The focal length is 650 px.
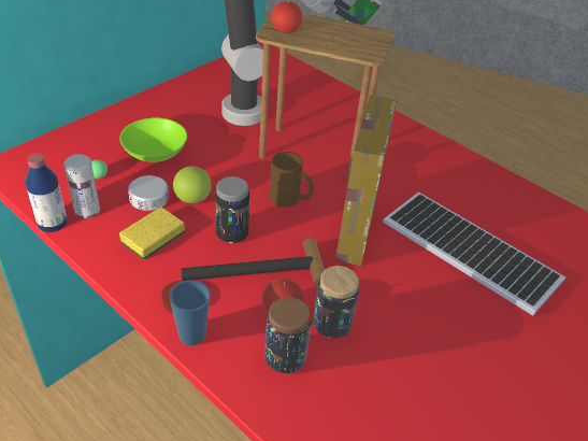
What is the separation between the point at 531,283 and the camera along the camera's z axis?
1279mm

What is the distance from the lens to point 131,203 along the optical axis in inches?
54.43

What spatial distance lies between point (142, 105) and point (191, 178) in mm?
414

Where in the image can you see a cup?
(195, 318)

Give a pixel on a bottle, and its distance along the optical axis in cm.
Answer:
(45, 195), 124.7 cm

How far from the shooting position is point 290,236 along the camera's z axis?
53.30 inches

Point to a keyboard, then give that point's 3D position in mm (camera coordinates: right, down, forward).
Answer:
(476, 252), at (374, 65, 1333)

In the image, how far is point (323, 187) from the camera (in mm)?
1478

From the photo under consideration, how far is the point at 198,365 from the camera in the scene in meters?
1.102

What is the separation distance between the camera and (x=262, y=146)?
151.9cm

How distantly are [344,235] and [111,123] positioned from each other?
70.8 centimetres

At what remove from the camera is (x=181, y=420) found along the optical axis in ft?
6.589

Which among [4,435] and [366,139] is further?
[4,435]

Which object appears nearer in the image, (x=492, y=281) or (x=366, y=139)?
(x=366, y=139)

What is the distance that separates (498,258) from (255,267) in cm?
49.8

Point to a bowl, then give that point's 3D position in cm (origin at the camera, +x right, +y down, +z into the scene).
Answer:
(153, 139), at (-34.1, -19.6, 155.9)

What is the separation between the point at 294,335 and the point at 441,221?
0.516 metres

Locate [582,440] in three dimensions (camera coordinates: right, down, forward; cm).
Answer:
(46.8, 35.7, 105.1)

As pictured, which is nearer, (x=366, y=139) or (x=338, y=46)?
(x=366, y=139)

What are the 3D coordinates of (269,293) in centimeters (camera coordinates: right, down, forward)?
(-4.4, 13.0, 115.3)

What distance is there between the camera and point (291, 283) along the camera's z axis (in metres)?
1.164
